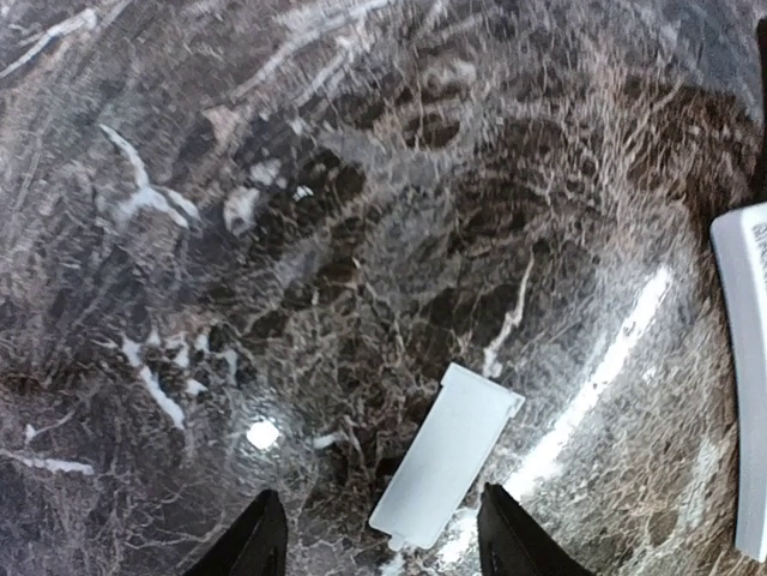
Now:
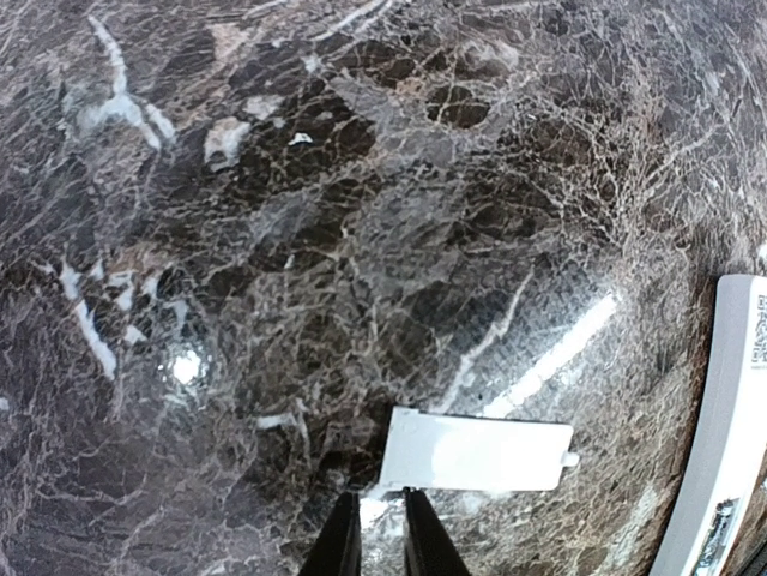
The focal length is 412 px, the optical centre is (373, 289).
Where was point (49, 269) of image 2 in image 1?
[112, 345]
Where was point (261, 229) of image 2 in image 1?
[286, 276]
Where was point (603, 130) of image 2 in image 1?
[570, 113]
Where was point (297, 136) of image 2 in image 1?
[299, 189]
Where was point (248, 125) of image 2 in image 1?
[257, 191]
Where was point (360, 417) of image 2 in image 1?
[403, 422]
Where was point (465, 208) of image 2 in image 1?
[457, 217]
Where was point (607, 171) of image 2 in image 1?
[583, 149]
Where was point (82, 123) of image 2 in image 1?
[116, 217]
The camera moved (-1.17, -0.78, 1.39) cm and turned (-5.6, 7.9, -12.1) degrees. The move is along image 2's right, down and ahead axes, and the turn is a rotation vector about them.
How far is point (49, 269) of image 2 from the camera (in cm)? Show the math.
Match in image 1: (112, 345)
Lens distortion: too large to triangulate
Depth by eye ~ 10.5 cm
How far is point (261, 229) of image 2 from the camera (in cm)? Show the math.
Match in image 1: (286, 276)
Lens distortion: small
Without the rotation = (286, 276) rotated by (5.6, -7.9, 12.1) degrees = (233, 209)
Disparity in x = 233 - 261 = -28 px
Pixels from centre = 233 - 373 = -140 px
Depth = (focal length * move right - pixels from centre * move ahead) / disparity = (412 * (-1.17) - (-140) * 1.39) / (-28) = (-482.04 - (-194.6)) / (-28) = -287.44 / (-28) = 10.3 cm
